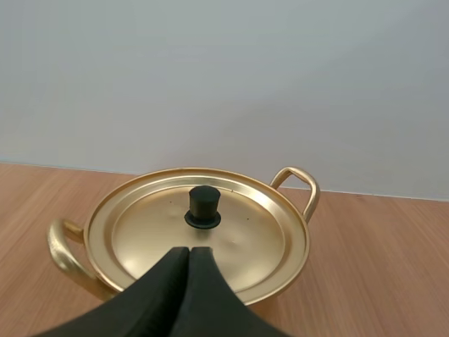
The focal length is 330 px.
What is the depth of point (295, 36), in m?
0.35
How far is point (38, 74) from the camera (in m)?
0.38
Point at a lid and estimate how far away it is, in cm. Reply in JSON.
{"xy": [227, 212], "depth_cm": 26.5}
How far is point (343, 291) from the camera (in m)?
0.30
